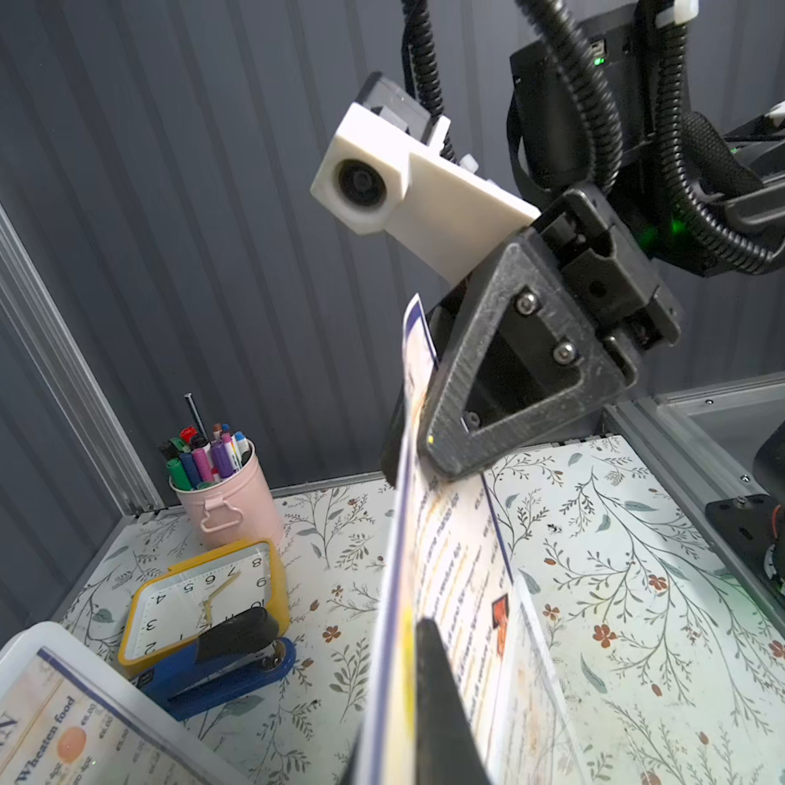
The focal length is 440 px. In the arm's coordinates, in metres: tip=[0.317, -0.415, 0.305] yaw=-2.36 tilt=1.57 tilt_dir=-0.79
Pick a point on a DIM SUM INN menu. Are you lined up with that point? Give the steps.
DIM SUM INN menu: at (447, 576)
Spot straight below the gripper: (411, 640)
Offset right in the image ≈ 0.008 m
Offset up in the image ≈ 0.020 m
Image right, in the arm's axes = (cos(yaw), sin(yaw)) = (cos(-2.36), sin(-2.36)) = (-0.710, -0.704)
Image up, in the arm's axes = (-sin(yaw), cos(yaw)) = (0.704, -0.710)
Move = offset right * image right + offset up * image up = 0.008 * (-0.710, -0.704) + 0.020 * (0.704, -0.710) = (0.008, -0.020) m
Goal = tip + move = (0.317, -0.415) + (0.008, -0.020) = (0.325, -0.435) m
Distance to move = sqrt(0.008^2 + (-0.020)^2) = 0.022 m
Lined up (within 0.02 m)? 0.022 >= 0.02, so no
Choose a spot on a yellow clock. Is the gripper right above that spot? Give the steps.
Yellow clock: at (225, 581)
Spot straight below the gripper: (411, 640)
Offset right in the image ≈ -0.245 m
Offset up in the image ≈ 0.261 m
Image right, in the arm's axes = (cos(yaw), sin(yaw)) = (cos(-2.36), sin(-2.36)) = (-0.710, -0.704)
Image up, in the arm's axes = (-sin(yaw), cos(yaw)) = (0.704, -0.710)
Move = offset right * image right + offset up * image up = -0.245 * (-0.710, -0.704) + 0.261 * (0.704, -0.710) = (0.358, -0.013) m
Goal = tip + move = (0.317, -0.415) + (0.358, -0.013) = (0.675, -0.428) m
Distance to move = sqrt(0.358^2 + (-0.013)^2) = 0.358 m
Lined up (within 0.02 m)? 0.358 >= 0.02, so no
